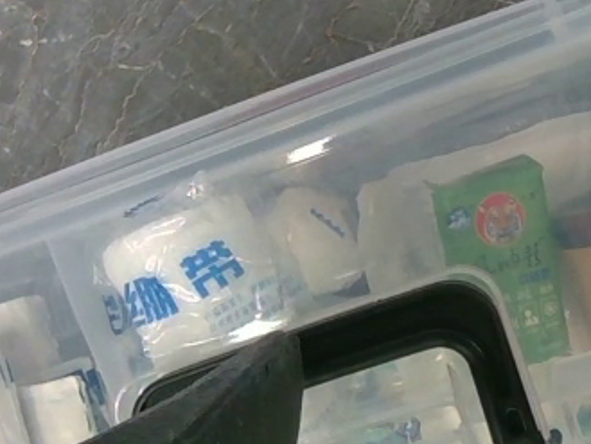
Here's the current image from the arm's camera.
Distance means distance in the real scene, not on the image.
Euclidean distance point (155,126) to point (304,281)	166 mm
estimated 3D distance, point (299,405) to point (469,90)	68 mm
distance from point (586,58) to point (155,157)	89 mm
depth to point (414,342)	146 mm
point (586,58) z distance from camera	139 mm
